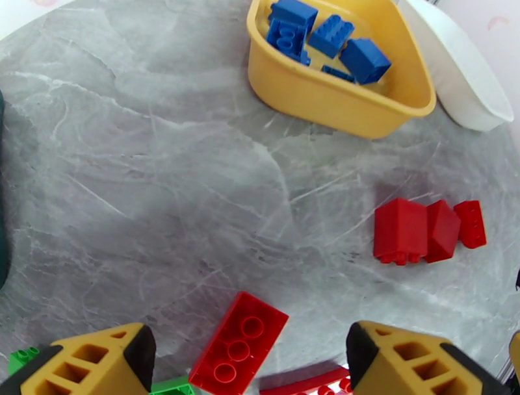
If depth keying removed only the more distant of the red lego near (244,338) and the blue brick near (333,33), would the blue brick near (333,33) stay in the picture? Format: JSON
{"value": "no"}
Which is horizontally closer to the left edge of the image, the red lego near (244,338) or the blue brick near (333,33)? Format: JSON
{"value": "the red lego"}
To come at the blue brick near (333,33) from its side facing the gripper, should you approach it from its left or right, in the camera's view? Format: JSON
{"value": "left"}
